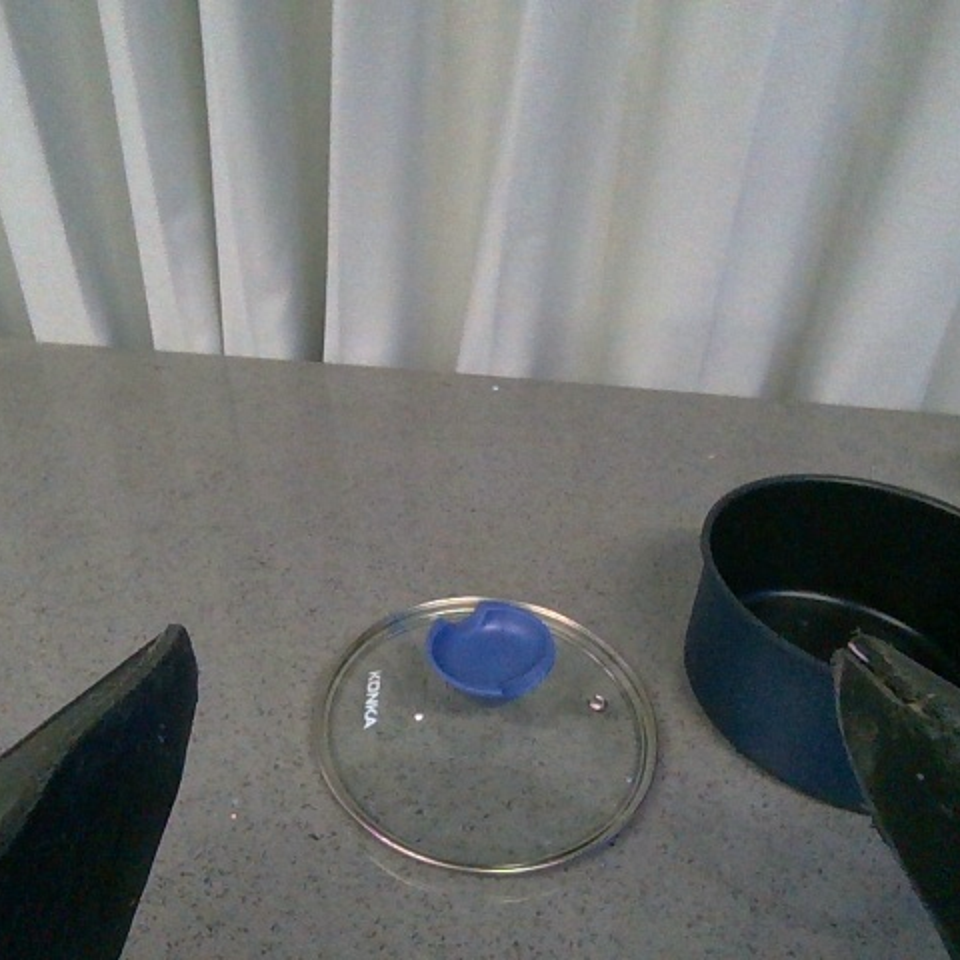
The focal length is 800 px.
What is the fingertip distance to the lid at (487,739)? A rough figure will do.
306 millimetres

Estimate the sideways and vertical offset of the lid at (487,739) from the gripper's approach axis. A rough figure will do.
right 17 millimetres, down 231 millimetres

